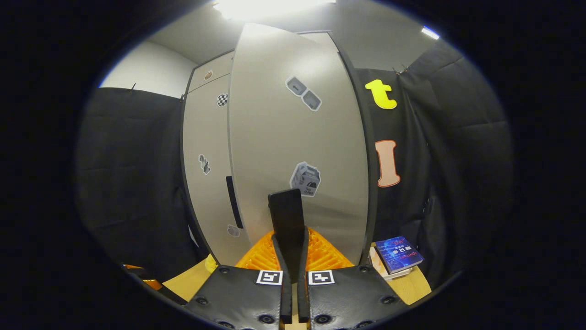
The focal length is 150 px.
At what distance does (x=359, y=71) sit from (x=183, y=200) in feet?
5.804

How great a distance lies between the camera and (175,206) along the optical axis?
35.01 inches

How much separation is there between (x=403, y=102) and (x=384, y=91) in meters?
0.168

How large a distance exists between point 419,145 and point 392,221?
59.5cm

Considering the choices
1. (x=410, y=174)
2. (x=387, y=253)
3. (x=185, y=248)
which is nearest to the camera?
(x=387, y=253)

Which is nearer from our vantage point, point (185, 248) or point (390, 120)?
point (390, 120)

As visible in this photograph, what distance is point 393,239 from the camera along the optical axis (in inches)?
21.91

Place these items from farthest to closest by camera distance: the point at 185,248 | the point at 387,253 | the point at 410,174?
the point at 185,248
the point at 410,174
the point at 387,253

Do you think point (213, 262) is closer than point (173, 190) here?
Yes

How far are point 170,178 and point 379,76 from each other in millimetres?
1885

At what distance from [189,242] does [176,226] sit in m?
0.204

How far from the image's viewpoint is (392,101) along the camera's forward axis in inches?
29.01

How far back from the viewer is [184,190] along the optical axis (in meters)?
0.928

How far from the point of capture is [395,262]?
1.248ft

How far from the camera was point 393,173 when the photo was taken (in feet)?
2.490

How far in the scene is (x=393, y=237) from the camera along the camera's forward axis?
30.41 inches

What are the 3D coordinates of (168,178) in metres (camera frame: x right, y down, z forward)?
(-1.048, 0.093, 0.889)

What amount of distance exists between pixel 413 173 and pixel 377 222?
0.435 metres

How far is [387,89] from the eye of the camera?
2.419ft

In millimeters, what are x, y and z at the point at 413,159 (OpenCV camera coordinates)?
(772, -66, 722)

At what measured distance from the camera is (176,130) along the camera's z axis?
0.947 metres

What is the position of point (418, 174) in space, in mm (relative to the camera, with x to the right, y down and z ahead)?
(798, 45, 690)
